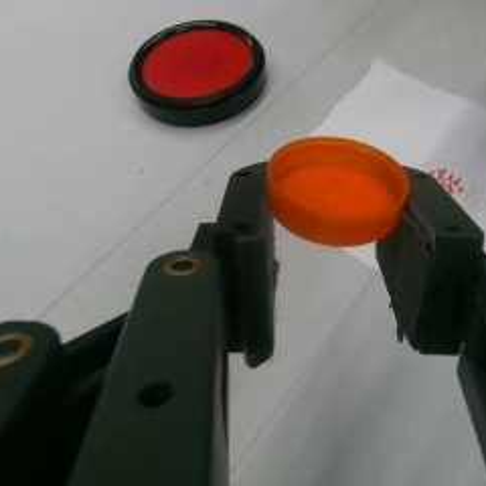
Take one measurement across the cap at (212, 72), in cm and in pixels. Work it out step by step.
Real size ≈ 6.6 cm
Opposite edges: (130, 72), (264, 72)
Apparent size = 264 - 130 = 134 px
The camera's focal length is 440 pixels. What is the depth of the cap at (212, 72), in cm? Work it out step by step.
Distance = focal length · real size / apparent size = 440 · 6.6 / 134 = 21.7 cm
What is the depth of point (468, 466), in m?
0.13
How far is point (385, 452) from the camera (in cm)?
13.6
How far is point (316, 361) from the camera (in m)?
0.15
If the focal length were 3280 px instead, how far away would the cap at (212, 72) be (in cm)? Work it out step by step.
Distance = focal length · real size / apparent size = 3280 · 6.6 / 134 = 161.6 cm
